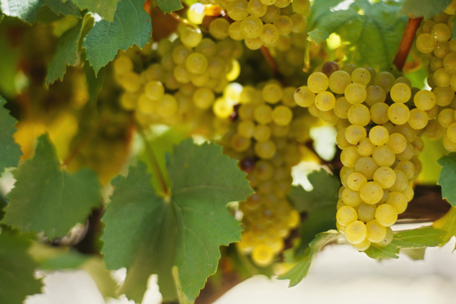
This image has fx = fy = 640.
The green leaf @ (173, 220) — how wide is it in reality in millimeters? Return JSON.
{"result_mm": 98}
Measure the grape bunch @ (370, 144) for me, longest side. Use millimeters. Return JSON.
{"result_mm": 116}
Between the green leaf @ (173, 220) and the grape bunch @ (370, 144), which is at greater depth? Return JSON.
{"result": "green leaf"}
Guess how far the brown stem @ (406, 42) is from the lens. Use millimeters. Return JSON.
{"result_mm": 445}
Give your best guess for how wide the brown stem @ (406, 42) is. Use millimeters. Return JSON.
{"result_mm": 8}
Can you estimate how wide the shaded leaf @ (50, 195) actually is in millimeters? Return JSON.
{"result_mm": 77}
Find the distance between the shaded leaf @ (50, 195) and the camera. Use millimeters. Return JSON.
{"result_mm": 502}
